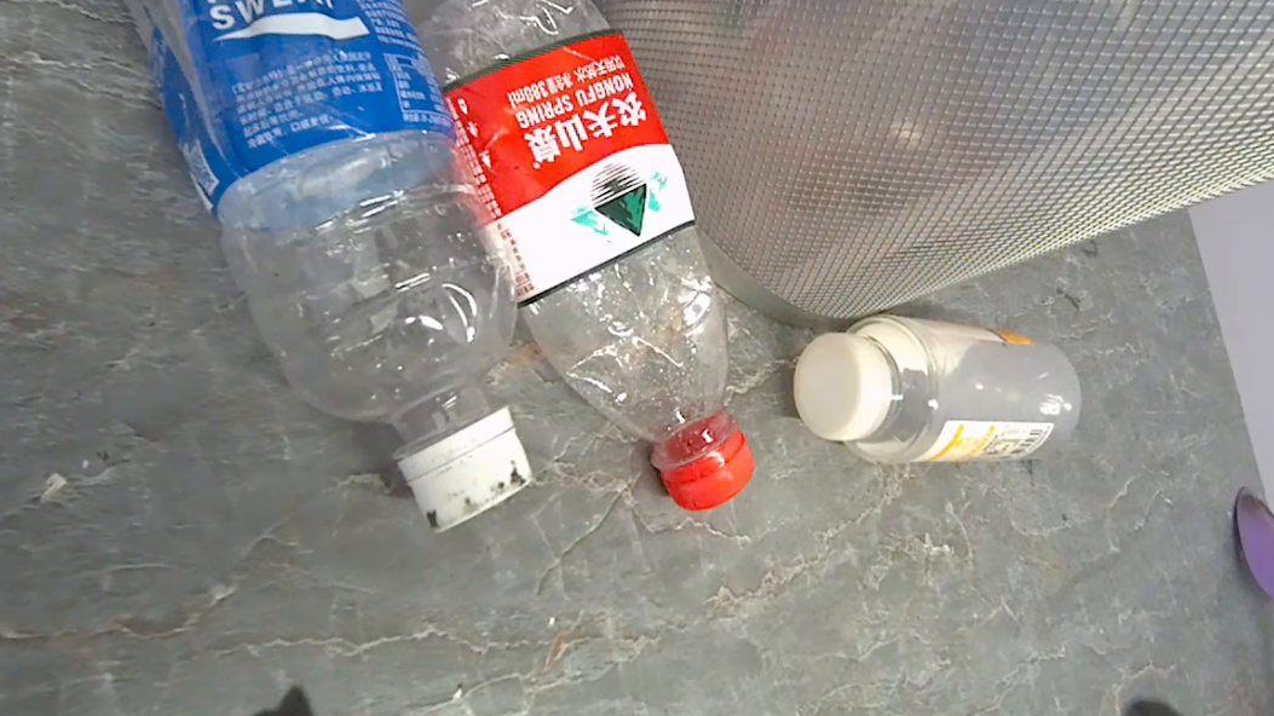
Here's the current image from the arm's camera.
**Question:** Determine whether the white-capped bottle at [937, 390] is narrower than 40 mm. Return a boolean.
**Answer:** false

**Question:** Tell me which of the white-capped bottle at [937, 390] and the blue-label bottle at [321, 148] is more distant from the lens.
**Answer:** the white-capped bottle

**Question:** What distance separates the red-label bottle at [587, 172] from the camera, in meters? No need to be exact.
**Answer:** 0.25 m

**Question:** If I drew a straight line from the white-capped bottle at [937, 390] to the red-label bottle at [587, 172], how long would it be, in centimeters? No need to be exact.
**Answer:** 17 cm

